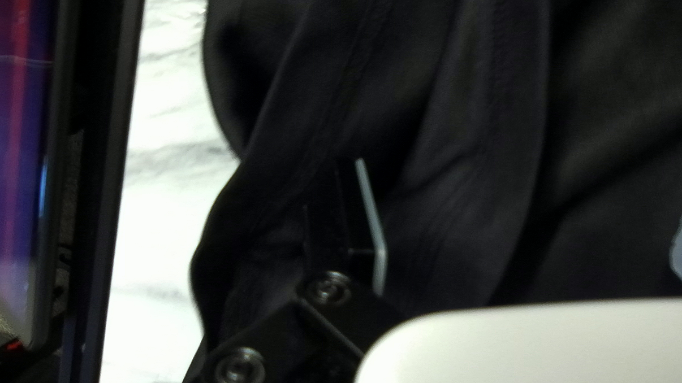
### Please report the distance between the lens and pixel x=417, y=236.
198 mm

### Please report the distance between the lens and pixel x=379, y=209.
204 mm

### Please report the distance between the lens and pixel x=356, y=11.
179 mm

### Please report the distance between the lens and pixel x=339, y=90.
183 mm

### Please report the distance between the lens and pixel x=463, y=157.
189 mm

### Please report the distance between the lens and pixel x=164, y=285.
267 mm

